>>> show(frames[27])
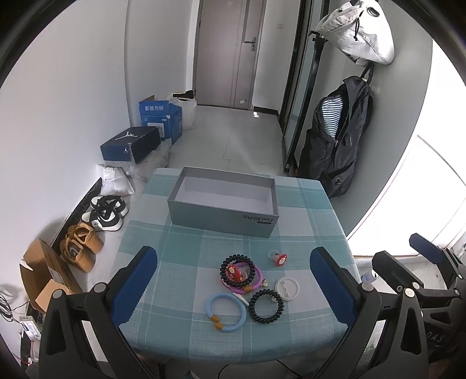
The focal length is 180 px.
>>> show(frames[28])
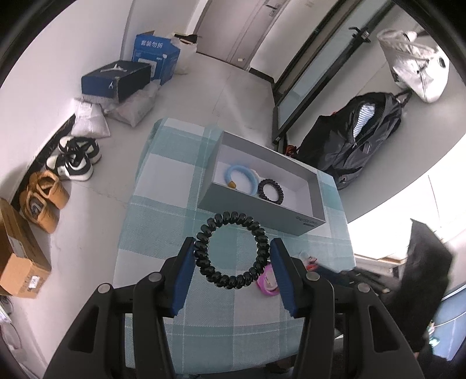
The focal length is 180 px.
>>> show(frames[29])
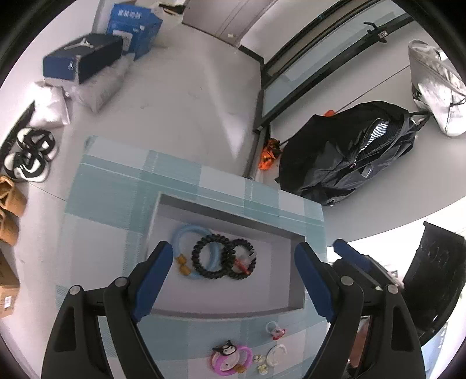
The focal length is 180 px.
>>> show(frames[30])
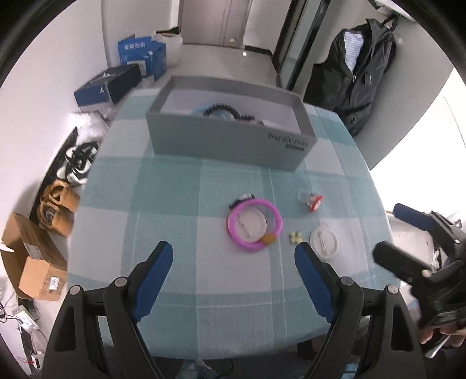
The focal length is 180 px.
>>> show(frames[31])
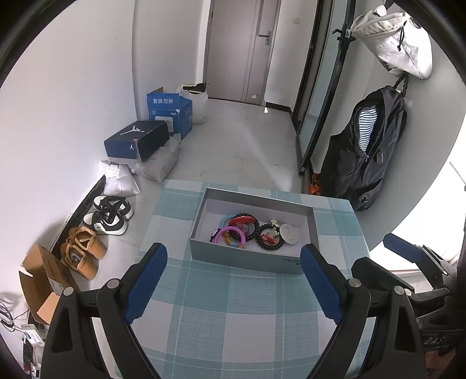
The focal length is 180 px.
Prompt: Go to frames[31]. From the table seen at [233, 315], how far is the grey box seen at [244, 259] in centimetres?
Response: 8.2 centimeters

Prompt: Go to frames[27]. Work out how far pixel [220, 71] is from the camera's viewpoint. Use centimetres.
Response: 197.0 centimeters

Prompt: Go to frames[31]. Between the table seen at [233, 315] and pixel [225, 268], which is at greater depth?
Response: pixel [225, 268]

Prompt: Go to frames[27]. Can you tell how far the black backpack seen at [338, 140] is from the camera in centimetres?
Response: 46.9 centimeters

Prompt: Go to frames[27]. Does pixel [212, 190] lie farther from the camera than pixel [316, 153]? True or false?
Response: false

